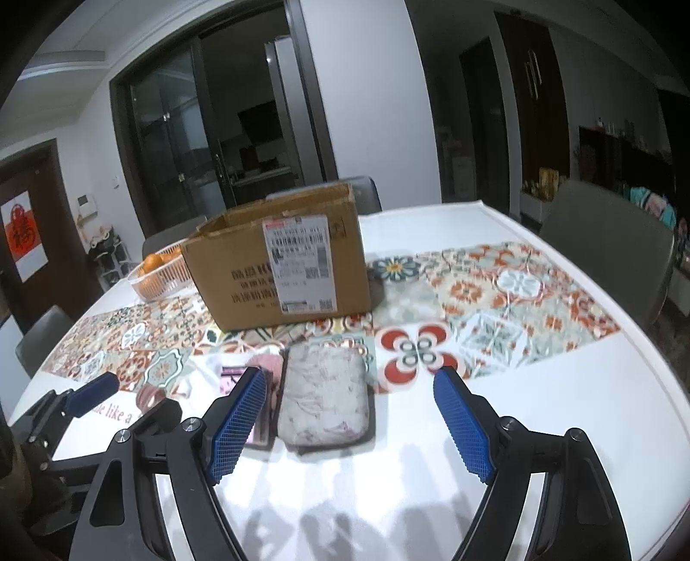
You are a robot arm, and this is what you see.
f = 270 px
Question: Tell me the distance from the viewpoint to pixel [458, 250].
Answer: 45.5 centimetres

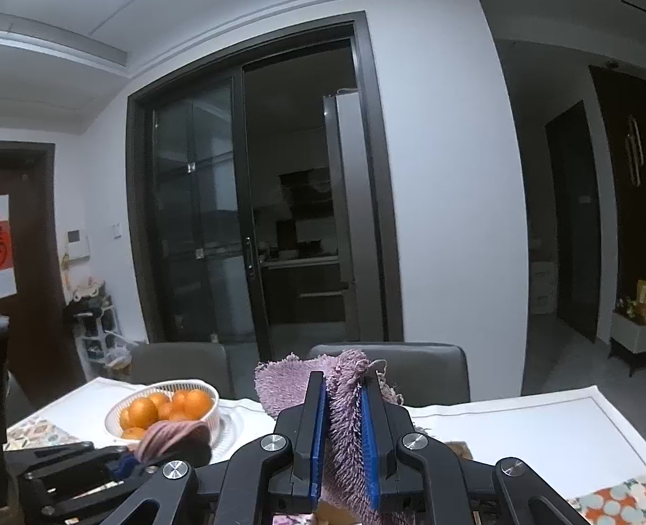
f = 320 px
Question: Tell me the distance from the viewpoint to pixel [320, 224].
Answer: 369.5 centimetres

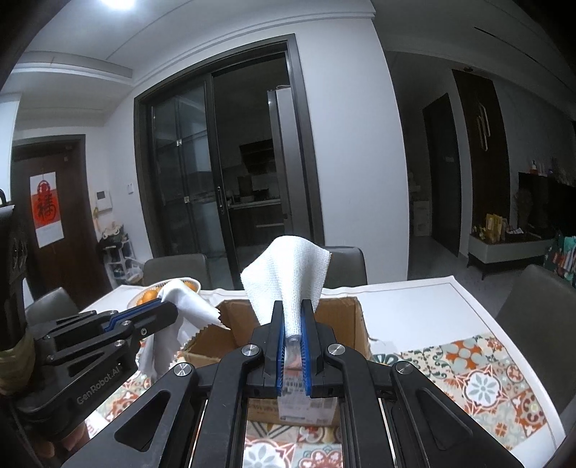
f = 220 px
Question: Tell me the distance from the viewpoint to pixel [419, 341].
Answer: 37.8 centimetres

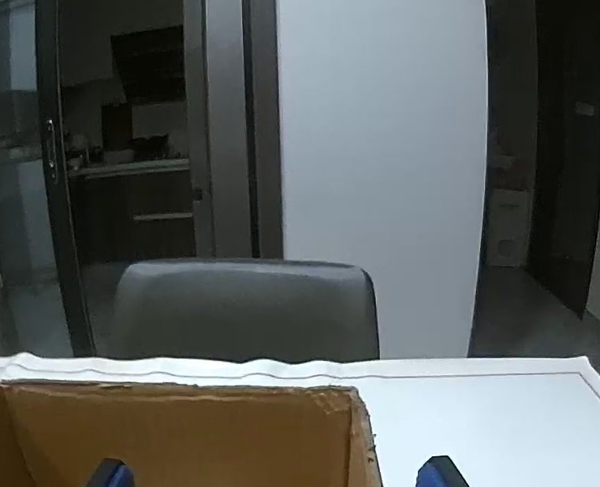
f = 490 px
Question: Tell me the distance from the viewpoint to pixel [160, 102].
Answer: 340.5 centimetres

